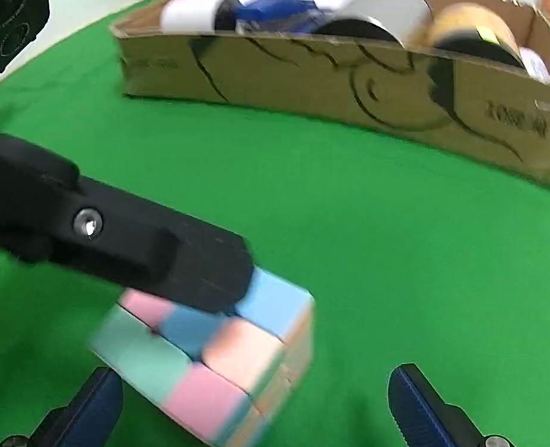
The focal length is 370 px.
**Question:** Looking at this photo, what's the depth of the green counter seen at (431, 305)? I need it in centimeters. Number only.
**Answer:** 16

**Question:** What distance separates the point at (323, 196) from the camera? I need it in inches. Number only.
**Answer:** 9

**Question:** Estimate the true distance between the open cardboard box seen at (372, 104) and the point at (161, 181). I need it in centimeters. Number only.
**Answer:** 16

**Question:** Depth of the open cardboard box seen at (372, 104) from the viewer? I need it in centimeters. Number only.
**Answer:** 25

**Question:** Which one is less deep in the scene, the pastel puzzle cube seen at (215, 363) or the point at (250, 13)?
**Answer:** pastel puzzle cube seen at (215, 363)

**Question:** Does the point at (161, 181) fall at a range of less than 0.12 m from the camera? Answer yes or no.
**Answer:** no

